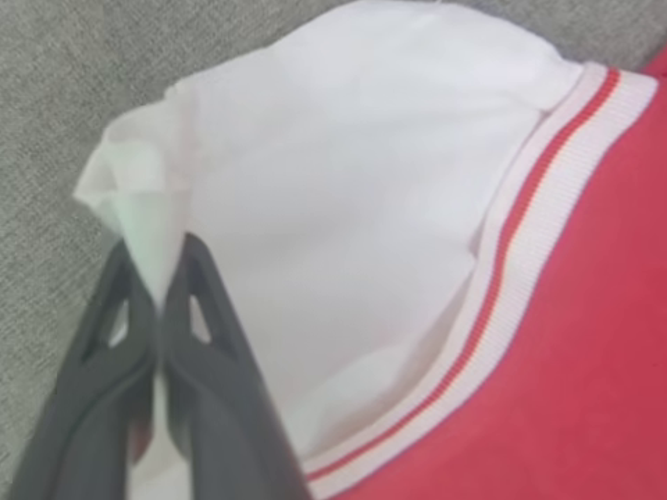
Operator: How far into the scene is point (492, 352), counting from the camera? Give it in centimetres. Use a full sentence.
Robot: Relative to the camera, point (492, 352) sits at a depth of 18.5 cm.
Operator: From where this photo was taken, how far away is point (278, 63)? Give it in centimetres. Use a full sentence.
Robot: The camera is separated from point (278, 63) by 17.4 cm.
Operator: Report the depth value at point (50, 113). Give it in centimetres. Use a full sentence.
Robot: The range from the camera to point (50, 113) is 16.7 cm.
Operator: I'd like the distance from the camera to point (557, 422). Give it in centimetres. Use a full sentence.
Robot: The estimated depth of point (557, 422) from the camera is 19.1 cm.
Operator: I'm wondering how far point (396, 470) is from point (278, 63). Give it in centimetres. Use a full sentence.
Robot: The Euclidean distance from point (278, 63) to point (396, 470) measures 10.8 cm.
